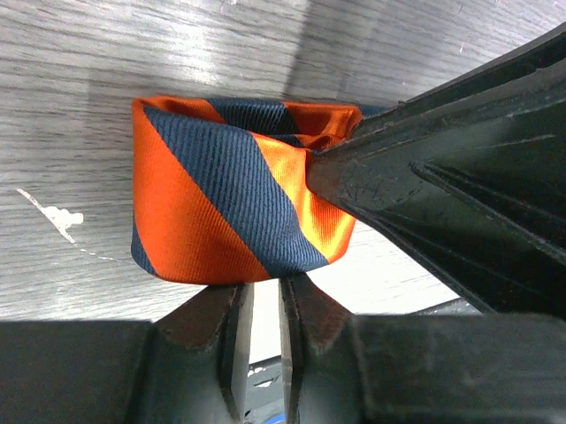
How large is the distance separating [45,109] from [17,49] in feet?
0.05

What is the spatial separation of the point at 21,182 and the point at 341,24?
10.8 centimetres

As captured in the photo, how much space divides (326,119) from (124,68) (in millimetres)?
68

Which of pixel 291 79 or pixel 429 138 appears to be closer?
pixel 429 138

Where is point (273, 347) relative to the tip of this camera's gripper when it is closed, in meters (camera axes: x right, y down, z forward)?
(0.002, 0.056, 0.062)

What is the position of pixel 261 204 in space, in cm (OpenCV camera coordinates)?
(-0.6, -0.2, 10.1)

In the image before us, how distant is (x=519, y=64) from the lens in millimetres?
107

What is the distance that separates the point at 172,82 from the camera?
107mm

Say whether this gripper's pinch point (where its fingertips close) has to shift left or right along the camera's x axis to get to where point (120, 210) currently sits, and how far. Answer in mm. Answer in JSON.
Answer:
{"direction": "left", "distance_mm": 44}

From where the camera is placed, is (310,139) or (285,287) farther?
(310,139)

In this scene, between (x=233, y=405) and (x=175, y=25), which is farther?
(x=175, y=25)

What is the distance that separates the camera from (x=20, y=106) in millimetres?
90

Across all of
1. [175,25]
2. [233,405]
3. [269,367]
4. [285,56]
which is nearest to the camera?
[233,405]

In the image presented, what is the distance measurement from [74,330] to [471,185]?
9.3 centimetres

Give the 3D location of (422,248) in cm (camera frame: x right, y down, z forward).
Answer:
(4.0, 1.1, 11.1)

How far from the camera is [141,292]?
0.14 meters

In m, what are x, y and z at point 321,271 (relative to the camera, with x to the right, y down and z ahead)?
(0.020, 0.031, 0.197)

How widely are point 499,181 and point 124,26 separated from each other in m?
0.10

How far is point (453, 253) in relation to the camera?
0.358ft

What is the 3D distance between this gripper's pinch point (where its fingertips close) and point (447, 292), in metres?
0.21

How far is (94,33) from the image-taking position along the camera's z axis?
0.297 ft

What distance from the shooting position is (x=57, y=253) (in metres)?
0.12

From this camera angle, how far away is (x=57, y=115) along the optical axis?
9.5 cm

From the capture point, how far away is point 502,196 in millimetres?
94

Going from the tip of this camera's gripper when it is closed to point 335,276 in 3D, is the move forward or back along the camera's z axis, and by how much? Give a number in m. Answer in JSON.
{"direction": "forward", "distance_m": 0.058}

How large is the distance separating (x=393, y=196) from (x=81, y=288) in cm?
10.4

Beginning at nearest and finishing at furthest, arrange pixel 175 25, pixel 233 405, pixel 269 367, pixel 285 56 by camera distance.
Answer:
pixel 233 405 → pixel 175 25 → pixel 285 56 → pixel 269 367
